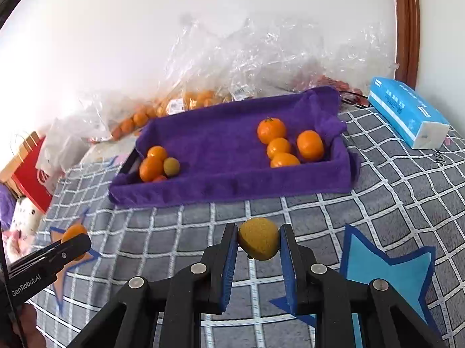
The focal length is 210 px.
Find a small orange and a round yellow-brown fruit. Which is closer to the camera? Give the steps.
Small orange: at (277, 145), depth ≈ 26.7 cm
Round yellow-brown fruit: at (257, 234), depth ≈ 10.9 cm
Compare the depths: 10.9 < 26.7
Answer: round yellow-brown fruit
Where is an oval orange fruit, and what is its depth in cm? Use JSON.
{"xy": [309, 142], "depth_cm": 24.7}
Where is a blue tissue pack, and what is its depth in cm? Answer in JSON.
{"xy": [418, 122], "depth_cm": 22.4}
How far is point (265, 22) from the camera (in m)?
0.40
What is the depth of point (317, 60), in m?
0.34
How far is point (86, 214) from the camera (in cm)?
25.8
